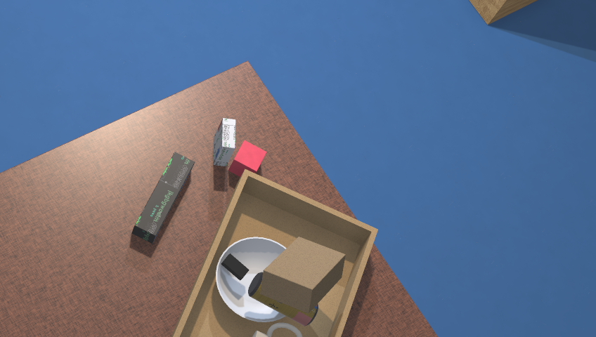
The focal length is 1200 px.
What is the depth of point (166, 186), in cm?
240.5
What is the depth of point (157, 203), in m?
2.383
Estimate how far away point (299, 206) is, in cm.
246.3
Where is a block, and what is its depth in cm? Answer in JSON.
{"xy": [235, 267], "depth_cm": 235.8}
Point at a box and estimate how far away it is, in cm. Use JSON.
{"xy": [163, 198], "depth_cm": 239.2}
